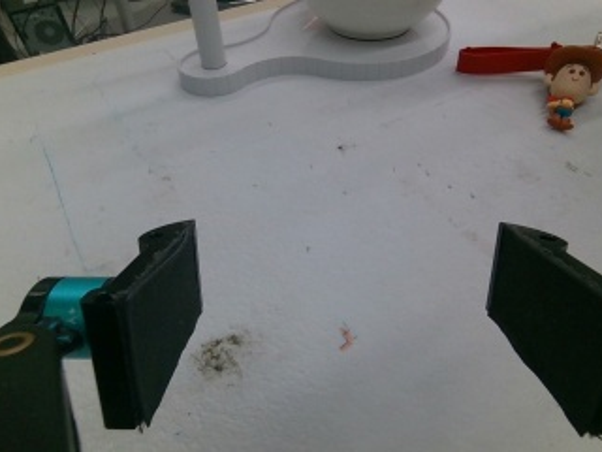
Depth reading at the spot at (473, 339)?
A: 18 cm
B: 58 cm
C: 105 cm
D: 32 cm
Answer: A
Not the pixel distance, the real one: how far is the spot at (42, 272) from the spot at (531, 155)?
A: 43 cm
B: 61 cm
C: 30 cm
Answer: C
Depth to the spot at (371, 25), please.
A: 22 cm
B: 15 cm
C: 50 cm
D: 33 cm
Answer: D
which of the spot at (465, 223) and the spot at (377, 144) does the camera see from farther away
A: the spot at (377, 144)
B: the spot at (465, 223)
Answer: A
